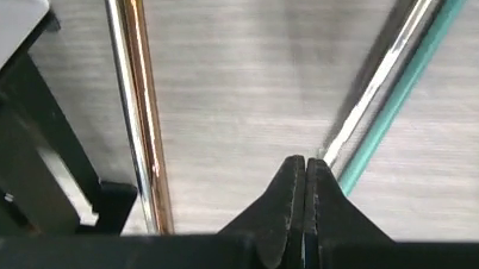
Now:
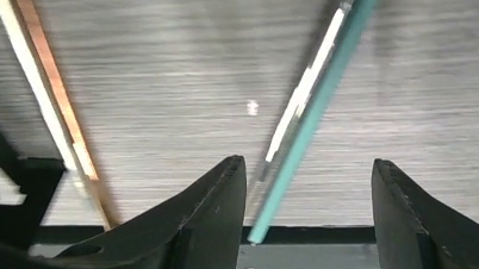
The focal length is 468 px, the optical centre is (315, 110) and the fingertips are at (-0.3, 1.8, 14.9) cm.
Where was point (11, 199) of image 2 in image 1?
[90, 219]
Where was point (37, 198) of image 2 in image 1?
[113, 219]
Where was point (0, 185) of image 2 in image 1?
[81, 204]
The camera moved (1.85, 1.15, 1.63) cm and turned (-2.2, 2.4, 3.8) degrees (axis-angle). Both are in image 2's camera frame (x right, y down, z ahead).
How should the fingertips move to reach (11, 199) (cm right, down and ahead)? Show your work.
Match in image 1: (90, 219)
Lens distortion: small
Corrected for the turn = (90, 219) rotated by (2.2, -2.4, -3.8) degrees = (75, 218)
Disparity in x = 75 − 11 = 64 px
Pixels from centre = 75 − 315 = -240 px
Depth = (focal length × move right − pixels from centre × move ahead) ÷ disparity = (468 × 1.85 − (-240) × 1.63) ÷ 64 = (865.8 − (-391.2)) ÷ 64 = 1257 ÷ 64 = 19.6 cm
Right of the camera ≈ -12.9 cm
Down from the camera ≈ 3.8 cm
From the fingertips = (right, down, depth) − fingertips = (-12.9, 3.8, 19.6) − (-0.3, 1.8, 14.9) = (-12.6, 2.0, 4.7) cm
Between the fingers? no
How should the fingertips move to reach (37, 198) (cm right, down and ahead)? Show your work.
Match in image 1: (113, 219)
Lens distortion: small
Corrected for the turn = (113, 219) rotated by (2.2, -2.4, -3.8) degrees = (98, 216)
Disparity in x = 98 − 37 = 61 px
Pixels from centre = 98 − 315 = -217 px
Depth = (focal length × move right − pixels from centre × move ahead) ÷ disparity = (468 × 1.85 − (-217) × 1.63) ÷ 61 = (865.8 − (-353.71)) ÷ 61 = 1219.51 ÷ 61 = 20.0 cm
Right of the camera = (x − centre x) × depth ÷ focal length = (37 − 315) × 20.0 ÷ 468 = -11.9 cm
Down from the camera = (y − centre y) × depth ÷ focal length = (198 − 110) × 20.0 ÷ 468 = 3.8 cm
From the fingertips = (right, down, depth) − fingertips = (-11.9, 3.8, 20.0) − (-0.3, 1.8, 14.9) = (-11.6, 2.0, 5.1) cm
Between the fingers? no
